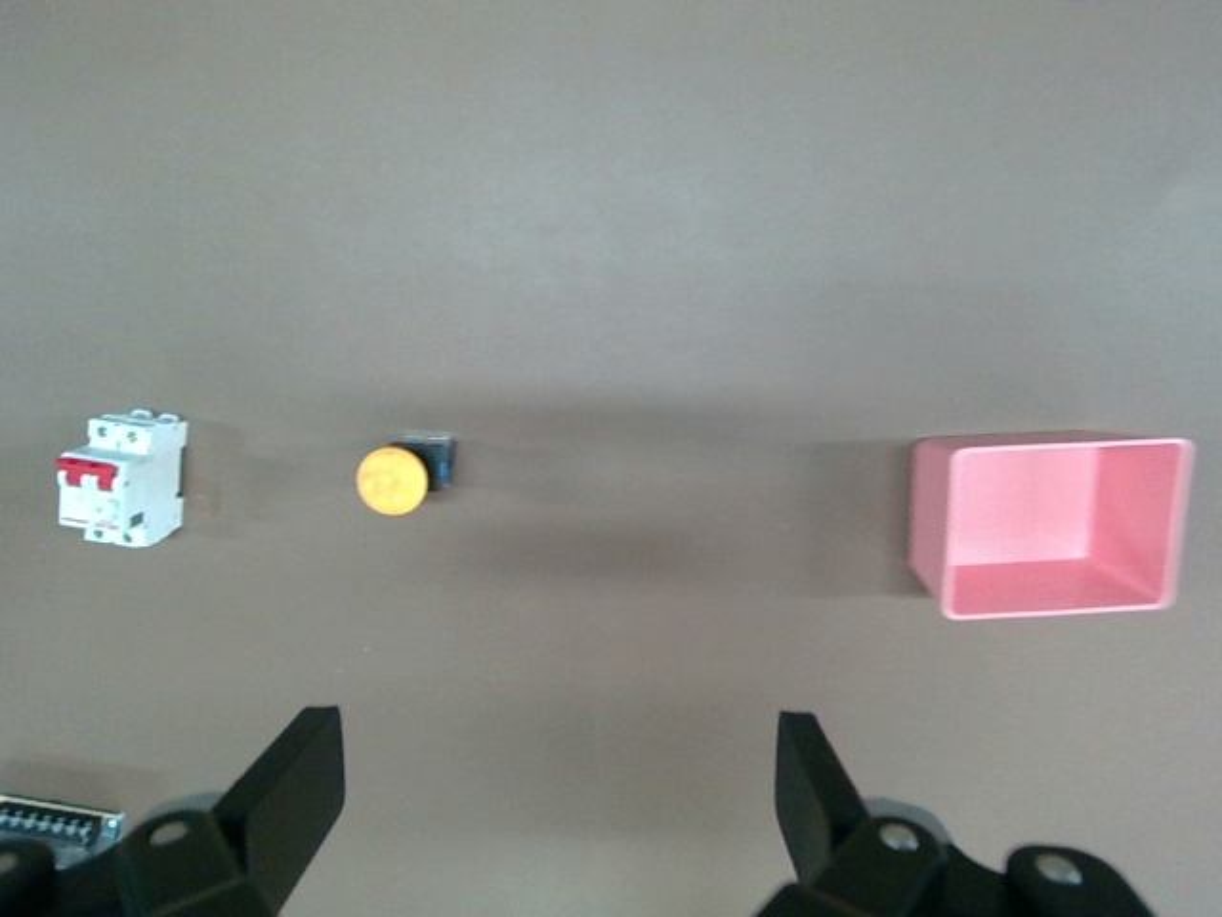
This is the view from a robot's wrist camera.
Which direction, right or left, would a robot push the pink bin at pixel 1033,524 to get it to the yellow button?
left
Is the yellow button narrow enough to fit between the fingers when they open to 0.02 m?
No
